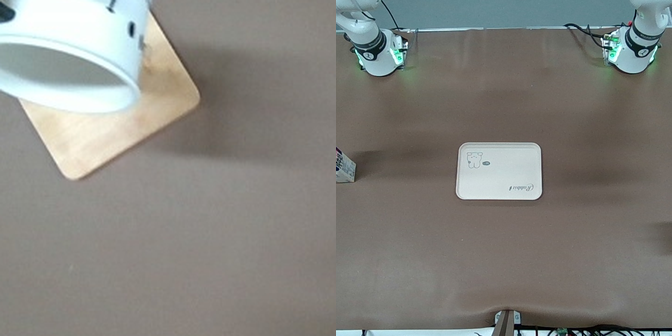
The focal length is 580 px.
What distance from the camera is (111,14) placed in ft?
1.00

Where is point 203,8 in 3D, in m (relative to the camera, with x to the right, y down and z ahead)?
(0.037, -0.160, 0.583)

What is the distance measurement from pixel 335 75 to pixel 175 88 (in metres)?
0.16

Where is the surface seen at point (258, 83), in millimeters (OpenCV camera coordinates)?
(91, -84, 571)

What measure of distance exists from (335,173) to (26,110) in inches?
12.49

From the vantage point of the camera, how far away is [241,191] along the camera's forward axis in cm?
57.0

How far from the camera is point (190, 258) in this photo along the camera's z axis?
0.57 m

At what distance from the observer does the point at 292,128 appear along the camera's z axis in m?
0.56

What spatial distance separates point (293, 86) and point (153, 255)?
0.22 m

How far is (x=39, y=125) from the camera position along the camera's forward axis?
0.60m

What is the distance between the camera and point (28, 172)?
60.5 centimetres

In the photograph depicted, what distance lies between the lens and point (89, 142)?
23.11 inches

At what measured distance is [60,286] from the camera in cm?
59.6

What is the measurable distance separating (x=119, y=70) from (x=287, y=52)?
305 mm

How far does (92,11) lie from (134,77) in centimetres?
4.2

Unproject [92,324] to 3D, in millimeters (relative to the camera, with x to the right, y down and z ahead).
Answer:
(-76, 161, 589)

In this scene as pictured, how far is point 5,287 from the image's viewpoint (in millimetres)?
605

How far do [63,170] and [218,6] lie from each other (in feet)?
0.74
